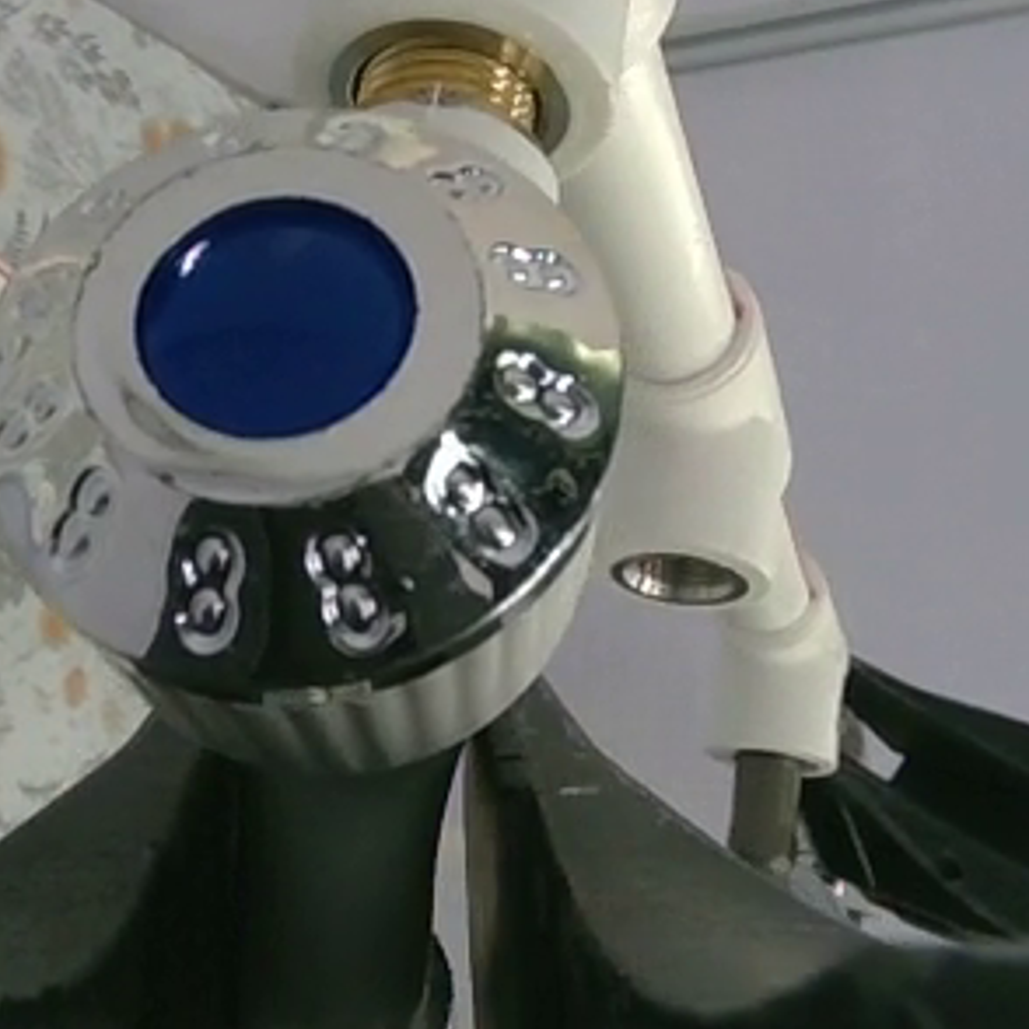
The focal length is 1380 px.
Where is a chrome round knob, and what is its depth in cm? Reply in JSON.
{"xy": [299, 372], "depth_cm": 8.4}
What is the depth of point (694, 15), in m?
0.911
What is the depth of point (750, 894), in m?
0.077
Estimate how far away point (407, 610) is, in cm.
8.1
